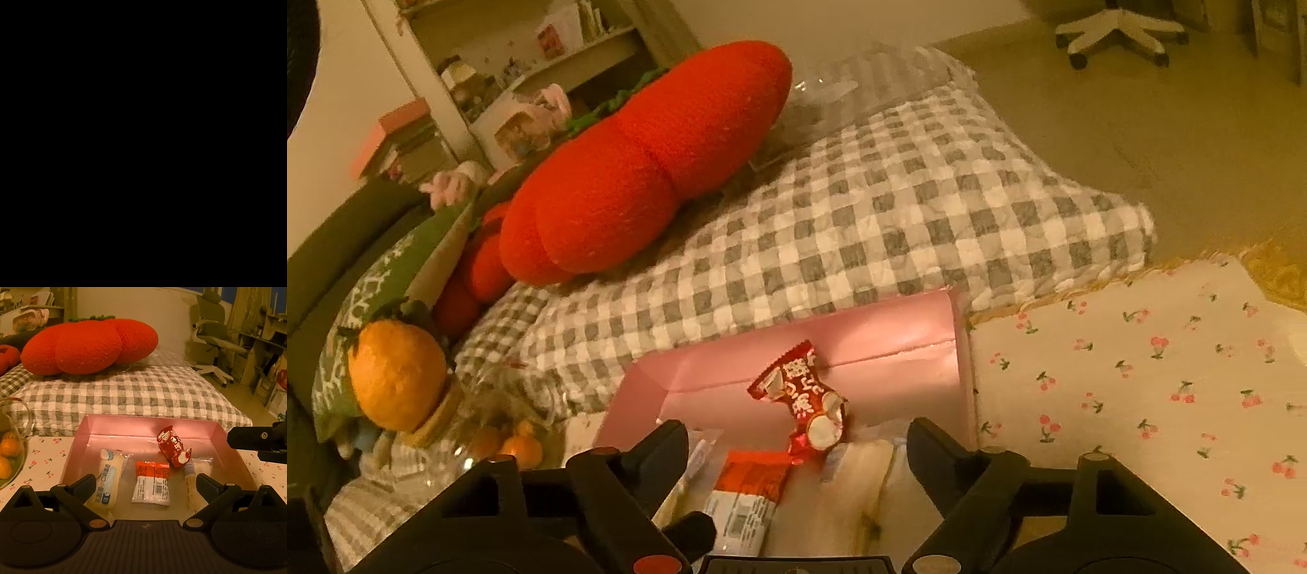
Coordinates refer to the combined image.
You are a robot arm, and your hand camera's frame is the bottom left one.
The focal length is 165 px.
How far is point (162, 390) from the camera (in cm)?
32.7
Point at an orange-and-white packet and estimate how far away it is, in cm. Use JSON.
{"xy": [152, 483], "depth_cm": 21.4}
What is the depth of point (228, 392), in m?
1.522
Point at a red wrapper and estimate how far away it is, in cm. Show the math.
Location: (173, 449)
Opposite edges: (160, 431), (186, 463)
Size in the image = √((186 - 160)² + (463 - 431)²) = 41 px
True size ≈ 6.7 cm
Distance = focal length × true size / size in the image = 165 × 6.7 / 41 = 27.0 cm
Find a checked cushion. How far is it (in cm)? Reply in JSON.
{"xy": [147, 393], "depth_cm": 31.7}
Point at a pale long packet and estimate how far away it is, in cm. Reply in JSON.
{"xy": [108, 481], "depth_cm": 19.6}
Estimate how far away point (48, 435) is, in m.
0.286
